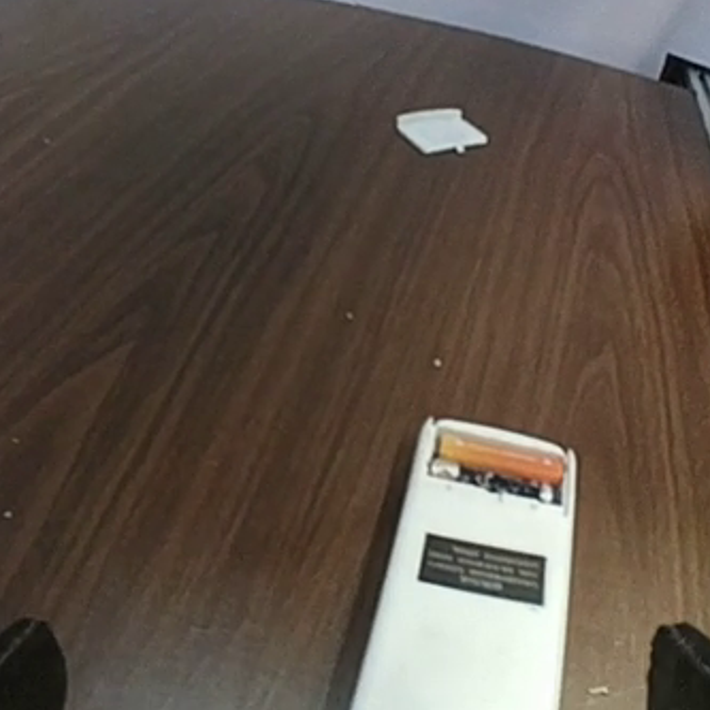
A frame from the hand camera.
Printing this photo line by line beginning at the top, would the remote control start printing earlier than the orange battery near (499, 461)?
[A] no
[B] yes
[A] no
Would the orange battery near (499, 461) have a bigger row number than the remote control in an image array where row 0 is the top?
[A] no
[B] yes
[A] no
Would the remote control survive a crop that discards the left half of the image?
[A] no
[B] yes
[B] yes
